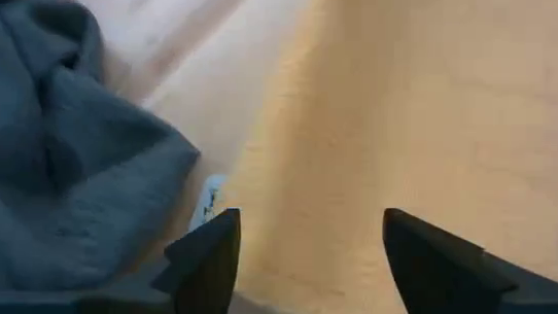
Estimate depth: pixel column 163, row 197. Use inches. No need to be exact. approximately 7 inches
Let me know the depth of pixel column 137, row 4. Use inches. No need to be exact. approximately 10 inches
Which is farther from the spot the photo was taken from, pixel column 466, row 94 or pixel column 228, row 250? pixel column 466, row 94
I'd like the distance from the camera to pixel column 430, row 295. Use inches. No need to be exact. approximately 3 inches
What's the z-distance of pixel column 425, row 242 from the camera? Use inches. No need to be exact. approximately 3 inches
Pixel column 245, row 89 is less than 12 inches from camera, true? yes
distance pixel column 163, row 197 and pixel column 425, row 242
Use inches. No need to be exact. approximately 5 inches
